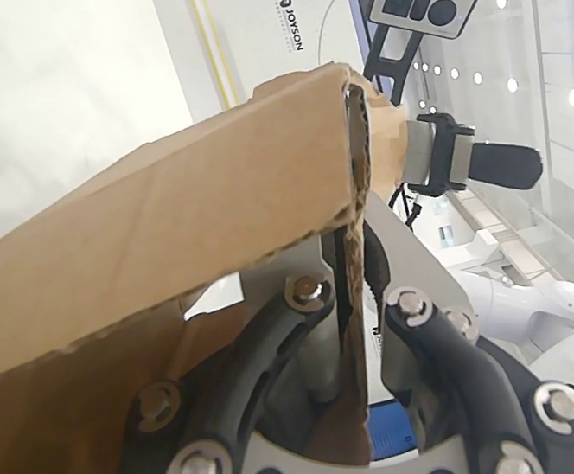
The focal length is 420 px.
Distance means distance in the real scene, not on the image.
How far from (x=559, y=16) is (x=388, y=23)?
20.247ft

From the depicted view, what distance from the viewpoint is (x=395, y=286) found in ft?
0.30

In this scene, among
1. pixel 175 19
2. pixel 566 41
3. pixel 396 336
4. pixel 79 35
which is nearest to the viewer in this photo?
pixel 396 336

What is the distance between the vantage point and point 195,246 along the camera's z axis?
0.07 metres

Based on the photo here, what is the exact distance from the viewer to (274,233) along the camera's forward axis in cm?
7.0

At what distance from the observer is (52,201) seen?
1.348 ft

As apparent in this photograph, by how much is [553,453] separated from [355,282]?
0.177 ft

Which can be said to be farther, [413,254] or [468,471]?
[413,254]

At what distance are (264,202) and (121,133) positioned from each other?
52.6 centimetres

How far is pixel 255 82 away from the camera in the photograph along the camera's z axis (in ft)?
10.31

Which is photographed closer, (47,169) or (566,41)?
(47,169)

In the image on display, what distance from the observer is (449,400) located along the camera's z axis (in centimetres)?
7.3

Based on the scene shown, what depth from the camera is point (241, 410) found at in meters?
0.07

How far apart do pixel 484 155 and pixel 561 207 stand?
6705 millimetres

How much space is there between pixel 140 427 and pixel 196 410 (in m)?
0.01

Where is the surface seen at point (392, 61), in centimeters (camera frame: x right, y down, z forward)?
(7.5, -12.7, 28.4)

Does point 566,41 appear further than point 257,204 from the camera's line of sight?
Yes

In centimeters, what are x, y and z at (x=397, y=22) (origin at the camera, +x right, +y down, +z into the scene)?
(6.7, -13.3, 23.8)

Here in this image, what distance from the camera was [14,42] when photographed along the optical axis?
39.0 cm

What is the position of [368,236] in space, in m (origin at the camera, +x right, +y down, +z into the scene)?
(0.022, 0.000, 0.110)

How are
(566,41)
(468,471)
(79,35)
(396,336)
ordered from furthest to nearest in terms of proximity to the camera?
(566,41)
(79,35)
(396,336)
(468,471)

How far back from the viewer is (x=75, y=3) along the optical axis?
488mm

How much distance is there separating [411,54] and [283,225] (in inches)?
10.11
